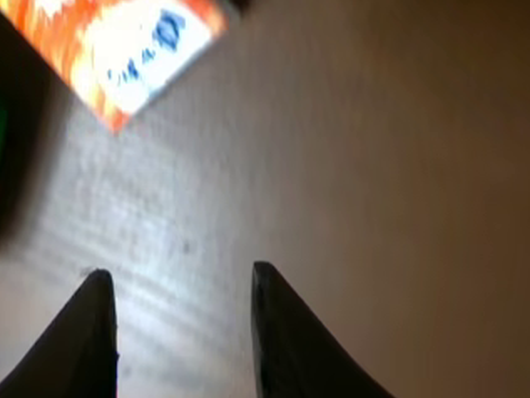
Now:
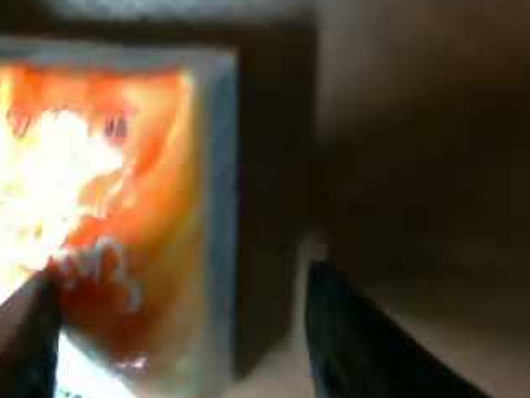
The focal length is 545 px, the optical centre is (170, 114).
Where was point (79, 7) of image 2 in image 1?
hidden
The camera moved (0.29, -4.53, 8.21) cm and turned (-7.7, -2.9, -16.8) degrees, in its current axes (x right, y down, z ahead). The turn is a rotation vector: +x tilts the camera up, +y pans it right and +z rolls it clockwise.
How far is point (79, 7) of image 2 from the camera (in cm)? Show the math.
In image 1: hidden, so can't triangulate
Depth by eye ~ 10.2 cm
